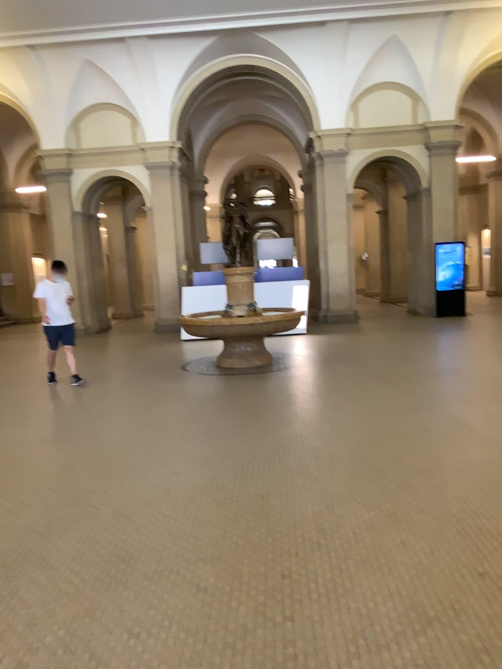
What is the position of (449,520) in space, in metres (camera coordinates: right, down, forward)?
(1.09, 1.03, 3.06)

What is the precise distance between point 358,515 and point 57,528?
1754 millimetres

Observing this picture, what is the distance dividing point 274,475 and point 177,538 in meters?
1.01

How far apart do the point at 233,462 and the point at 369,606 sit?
1.93 metres

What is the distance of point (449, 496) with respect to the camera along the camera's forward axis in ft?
11.0

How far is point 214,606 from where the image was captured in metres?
2.41

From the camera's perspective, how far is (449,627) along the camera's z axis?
2.20 metres

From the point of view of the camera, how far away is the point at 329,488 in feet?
11.8

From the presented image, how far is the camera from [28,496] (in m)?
3.76

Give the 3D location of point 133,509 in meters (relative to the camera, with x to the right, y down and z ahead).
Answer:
(-0.73, 1.10, 3.44)

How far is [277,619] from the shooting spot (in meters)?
2.30

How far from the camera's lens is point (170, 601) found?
2.46 m

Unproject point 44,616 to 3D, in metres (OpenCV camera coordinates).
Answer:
(-0.90, 1.24, 2.42)

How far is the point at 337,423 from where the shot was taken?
4949 mm

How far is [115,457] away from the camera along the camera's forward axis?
14.5 ft
